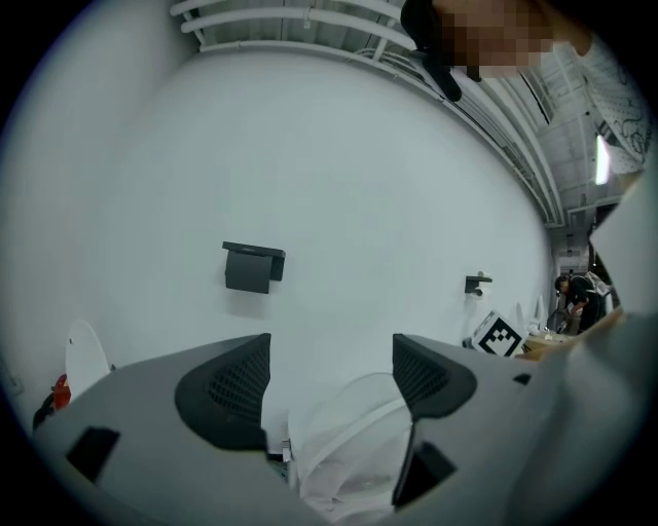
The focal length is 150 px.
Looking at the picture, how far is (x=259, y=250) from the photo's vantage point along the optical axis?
405mm

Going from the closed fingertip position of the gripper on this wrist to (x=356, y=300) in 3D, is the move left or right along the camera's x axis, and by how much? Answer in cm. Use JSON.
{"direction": "right", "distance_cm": 9.1}

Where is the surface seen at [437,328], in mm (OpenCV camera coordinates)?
(541, 332, 655)

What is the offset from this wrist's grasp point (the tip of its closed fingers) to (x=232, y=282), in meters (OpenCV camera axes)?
(-0.281, 0.002, 0.286)

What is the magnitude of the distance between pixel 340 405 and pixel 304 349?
10.80 inches

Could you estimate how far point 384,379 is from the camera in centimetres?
31.0

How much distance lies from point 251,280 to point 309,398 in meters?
0.53

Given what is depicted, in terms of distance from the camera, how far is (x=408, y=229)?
630 mm

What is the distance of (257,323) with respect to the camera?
49.1 cm

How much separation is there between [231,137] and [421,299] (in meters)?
1.08

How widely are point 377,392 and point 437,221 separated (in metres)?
0.77

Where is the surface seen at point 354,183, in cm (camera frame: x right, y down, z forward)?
(9.9, -31.9, 58.2)

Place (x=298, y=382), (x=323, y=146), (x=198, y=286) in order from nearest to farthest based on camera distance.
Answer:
(x=198, y=286), (x=298, y=382), (x=323, y=146)

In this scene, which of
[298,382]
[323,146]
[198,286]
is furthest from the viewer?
[323,146]

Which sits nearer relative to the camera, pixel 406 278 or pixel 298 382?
pixel 298 382

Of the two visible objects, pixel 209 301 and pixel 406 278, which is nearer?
pixel 209 301

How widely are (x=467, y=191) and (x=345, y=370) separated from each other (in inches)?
48.79

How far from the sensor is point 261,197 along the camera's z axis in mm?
505

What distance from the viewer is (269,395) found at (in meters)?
0.48

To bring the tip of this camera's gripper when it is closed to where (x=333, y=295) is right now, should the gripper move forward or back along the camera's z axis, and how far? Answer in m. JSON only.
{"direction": "forward", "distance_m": 0.440}

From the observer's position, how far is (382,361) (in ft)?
1.92

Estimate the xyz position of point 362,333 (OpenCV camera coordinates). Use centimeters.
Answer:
(12.8, 27.8, 56.8)

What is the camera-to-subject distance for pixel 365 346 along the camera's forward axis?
0.57 metres

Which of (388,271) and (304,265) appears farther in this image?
(388,271)

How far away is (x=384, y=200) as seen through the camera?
23.97 inches

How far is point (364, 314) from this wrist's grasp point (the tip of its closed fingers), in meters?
0.50

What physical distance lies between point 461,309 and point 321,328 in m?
0.79
